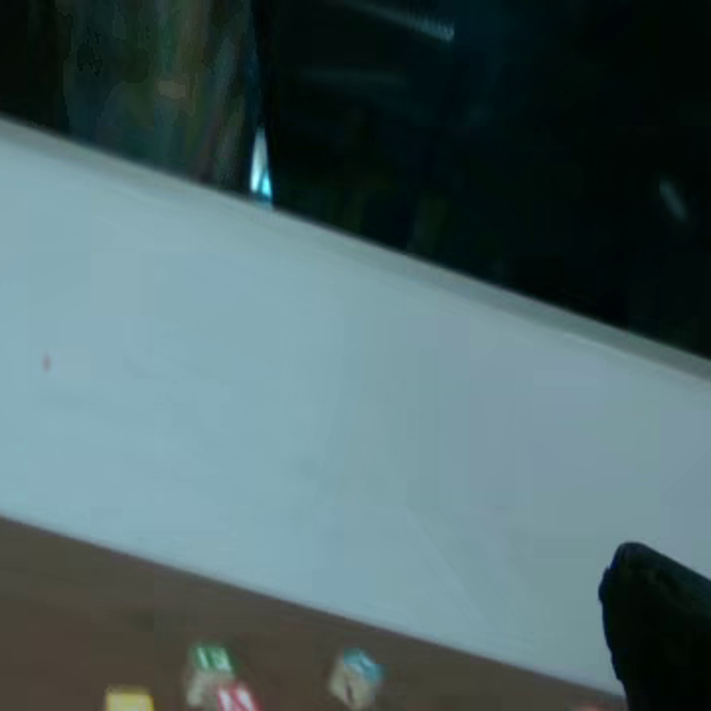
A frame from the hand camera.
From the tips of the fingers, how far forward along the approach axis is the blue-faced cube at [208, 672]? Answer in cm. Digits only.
25.6

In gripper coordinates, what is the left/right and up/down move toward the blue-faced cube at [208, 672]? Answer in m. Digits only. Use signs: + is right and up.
(-0.058, -0.353)

